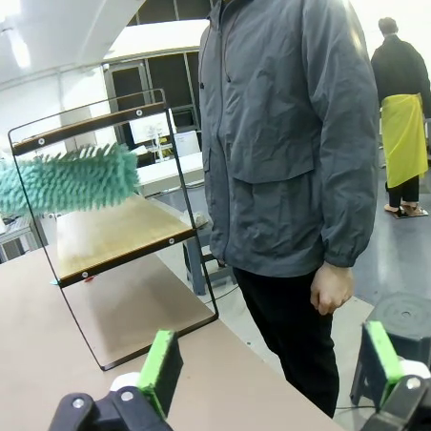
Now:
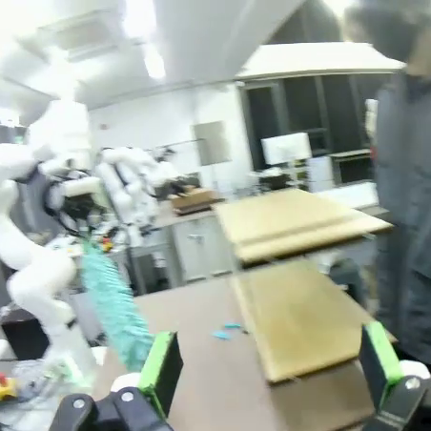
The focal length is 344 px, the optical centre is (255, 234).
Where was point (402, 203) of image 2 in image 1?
[218, 117]
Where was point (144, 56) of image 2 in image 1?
[11, 43]
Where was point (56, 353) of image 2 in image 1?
out of view
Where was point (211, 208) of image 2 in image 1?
hidden
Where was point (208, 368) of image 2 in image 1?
[46, 312]
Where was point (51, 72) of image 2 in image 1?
out of view
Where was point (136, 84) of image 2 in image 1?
[3, 74]
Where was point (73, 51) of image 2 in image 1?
out of view
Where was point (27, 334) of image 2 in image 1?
out of view
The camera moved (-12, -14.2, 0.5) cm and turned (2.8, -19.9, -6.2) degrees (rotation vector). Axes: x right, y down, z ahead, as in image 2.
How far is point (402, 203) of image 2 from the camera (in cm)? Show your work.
In image 1: (218, 117)
Lens distortion: too large to triangulate
Depth by eye ≈ 68.0 cm
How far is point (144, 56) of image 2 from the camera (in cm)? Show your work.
In image 1: (11, 43)
Lens distortion: too large to triangulate
Depth by eye ≈ 390.9 cm
